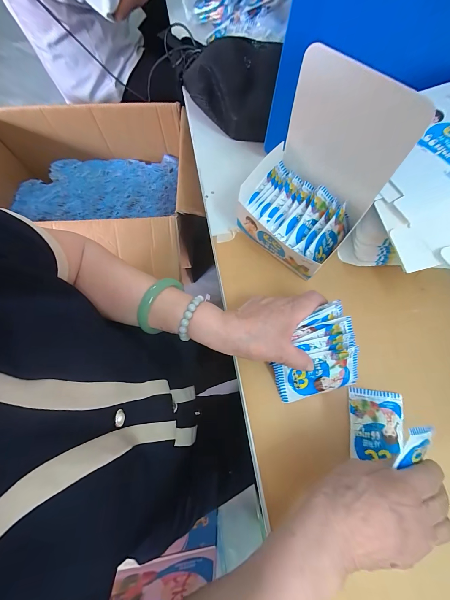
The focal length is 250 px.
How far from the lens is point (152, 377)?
0.32 metres

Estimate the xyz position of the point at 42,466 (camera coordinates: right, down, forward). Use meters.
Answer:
(-0.130, 0.119, 0.176)

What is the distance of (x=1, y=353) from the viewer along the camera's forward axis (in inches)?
6.93

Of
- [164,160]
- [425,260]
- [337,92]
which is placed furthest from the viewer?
[164,160]

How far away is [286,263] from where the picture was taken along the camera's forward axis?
1.204ft

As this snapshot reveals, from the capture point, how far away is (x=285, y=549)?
21.6 cm

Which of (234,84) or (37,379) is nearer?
(37,379)

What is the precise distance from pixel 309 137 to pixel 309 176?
55 millimetres

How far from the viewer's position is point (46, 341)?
0.686ft

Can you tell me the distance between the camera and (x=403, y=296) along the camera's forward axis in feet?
1.21

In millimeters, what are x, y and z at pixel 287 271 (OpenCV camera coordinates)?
(97, -45, 387)

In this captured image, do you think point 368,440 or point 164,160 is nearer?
point 368,440

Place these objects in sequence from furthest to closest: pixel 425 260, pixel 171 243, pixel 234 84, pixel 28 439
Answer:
pixel 171 243
pixel 234 84
pixel 425 260
pixel 28 439

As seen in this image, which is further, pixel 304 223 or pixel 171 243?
pixel 171 243

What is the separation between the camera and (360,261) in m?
0.37

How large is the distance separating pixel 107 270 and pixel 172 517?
1.252 feet

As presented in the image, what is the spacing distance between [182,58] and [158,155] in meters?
0.31

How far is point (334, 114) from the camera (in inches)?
10.61

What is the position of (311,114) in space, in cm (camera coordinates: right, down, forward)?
(9.9, -21.2, 28.4)

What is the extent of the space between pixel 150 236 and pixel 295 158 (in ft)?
1.09

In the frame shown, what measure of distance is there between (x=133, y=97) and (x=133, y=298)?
66.7 centimetres

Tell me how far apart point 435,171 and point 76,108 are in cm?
79.7

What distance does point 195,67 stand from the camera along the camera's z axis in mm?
437
